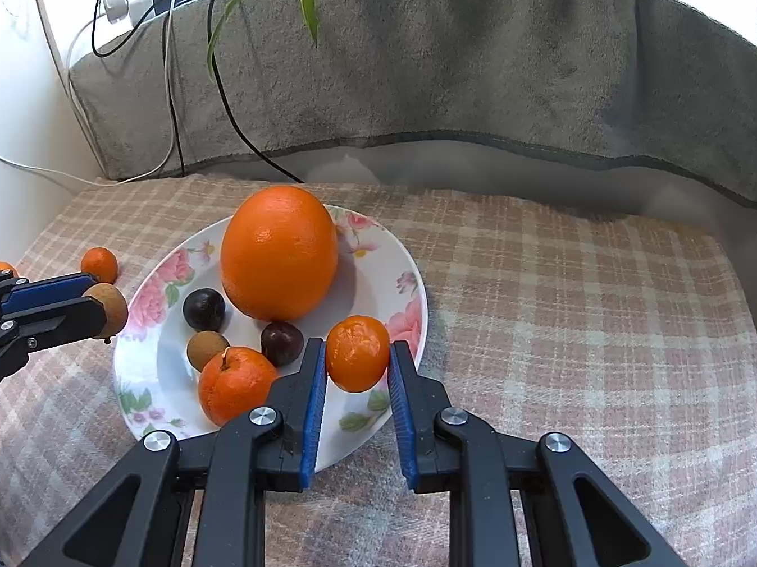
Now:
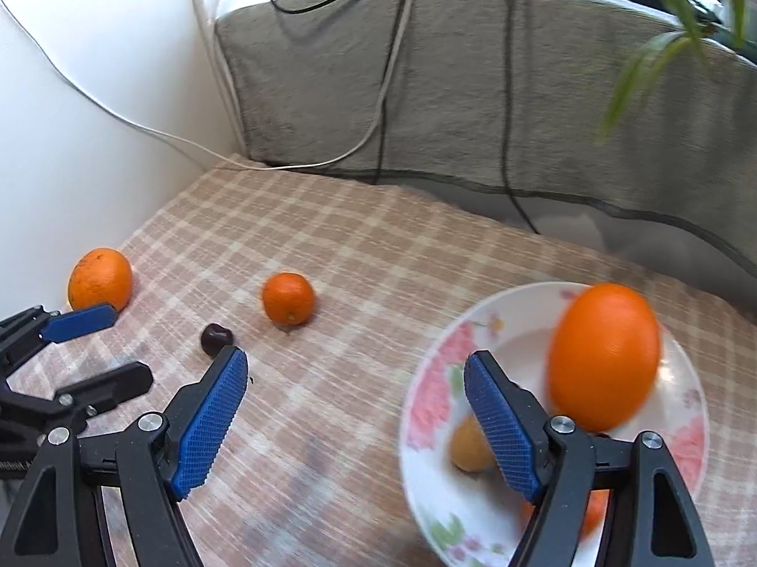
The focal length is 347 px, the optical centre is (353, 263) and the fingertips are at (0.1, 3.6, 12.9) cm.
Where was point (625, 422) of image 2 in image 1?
[313, 308]
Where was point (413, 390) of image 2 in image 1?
[133, 300]
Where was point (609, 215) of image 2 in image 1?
[360, 147]
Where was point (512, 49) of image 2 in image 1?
[238, 36]
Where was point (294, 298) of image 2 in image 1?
[97, 263]
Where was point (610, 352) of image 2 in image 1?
[260, 241]
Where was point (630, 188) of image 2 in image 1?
[369, 116]
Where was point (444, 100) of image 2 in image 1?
[208, 94]
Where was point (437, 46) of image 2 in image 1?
[193, 54]
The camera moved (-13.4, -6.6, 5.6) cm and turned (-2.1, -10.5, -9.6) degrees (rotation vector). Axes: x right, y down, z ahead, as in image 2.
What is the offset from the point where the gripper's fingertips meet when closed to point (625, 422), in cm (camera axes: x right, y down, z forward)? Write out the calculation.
Match in image 1: (313, 308)
Lens distortion: too large to triangulate
Depth ≈ 11.5 cm
Right of the camera ≈ 13.2 cm
Down from the camera ≈ 7.7 cm
Offset = (right, down, depth) - fingertips = (13.2, 7.7, 11.5) - (0.1, 3.6, 12.9) = (13.1, 4.1, -1.4) cm
Would the fingertips close on that exact spot? no
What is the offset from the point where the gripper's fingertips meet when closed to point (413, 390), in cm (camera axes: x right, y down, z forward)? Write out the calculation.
Match in image 1: (133, 300)
Lens distortion: too large to triangulate
Depth ≈ 15.7 cm
Right of the camera ≈ 2.9 cm
Down from the camera ≈ 6.1 cm
Offset = (right, down, depth) - fingertips = (2.9, 6.1, 15.7) - (0.1, 3.6, 12.9) = (2.8, 2.5, 2.8) cm
Would the fingertips close on that exact spot? no
